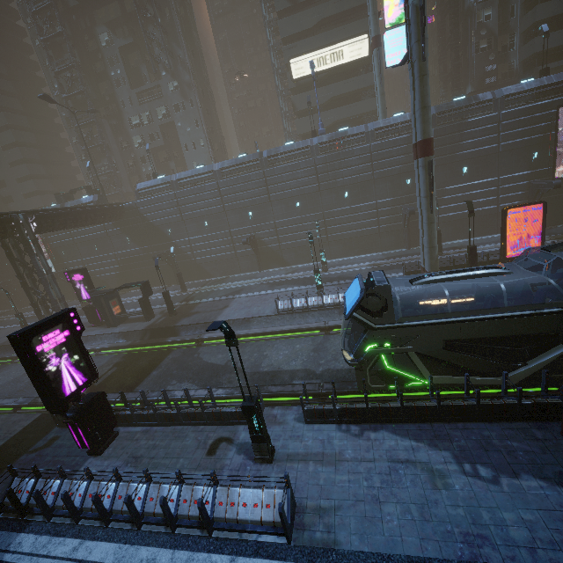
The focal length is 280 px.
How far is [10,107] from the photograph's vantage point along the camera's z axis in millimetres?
53062

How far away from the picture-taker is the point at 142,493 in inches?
356

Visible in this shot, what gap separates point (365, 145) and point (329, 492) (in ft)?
102

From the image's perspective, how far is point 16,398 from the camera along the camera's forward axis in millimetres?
18750

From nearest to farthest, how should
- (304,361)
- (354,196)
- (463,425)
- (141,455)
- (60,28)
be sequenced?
(463,425) → (141,455) → (304,361) → (354,196) → (60,28)

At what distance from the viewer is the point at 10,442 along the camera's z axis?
13.9 meters

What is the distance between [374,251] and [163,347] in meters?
25.0

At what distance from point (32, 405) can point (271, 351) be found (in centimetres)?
1528

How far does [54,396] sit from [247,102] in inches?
2794

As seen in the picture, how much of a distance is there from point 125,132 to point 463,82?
52.4 metres

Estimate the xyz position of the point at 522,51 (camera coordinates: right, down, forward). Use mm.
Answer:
(29300, -28014, 34281)

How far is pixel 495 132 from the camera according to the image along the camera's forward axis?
27.6 m

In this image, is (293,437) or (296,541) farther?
(293,437)

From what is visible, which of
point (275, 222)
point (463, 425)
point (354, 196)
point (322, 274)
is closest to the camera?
point (463, 425)

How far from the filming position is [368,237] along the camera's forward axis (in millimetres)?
33281

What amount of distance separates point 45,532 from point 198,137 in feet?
164

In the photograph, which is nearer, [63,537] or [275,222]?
[63,537]

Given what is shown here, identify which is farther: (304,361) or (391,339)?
(304,361)

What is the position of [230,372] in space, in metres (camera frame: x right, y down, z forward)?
(-3.18, 5.72, 17.69)

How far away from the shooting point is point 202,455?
10.7 m

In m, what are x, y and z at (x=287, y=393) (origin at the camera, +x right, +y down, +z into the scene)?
(0.28, 5.44, 13.66)

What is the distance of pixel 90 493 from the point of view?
9.48 m

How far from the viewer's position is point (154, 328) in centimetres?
2494
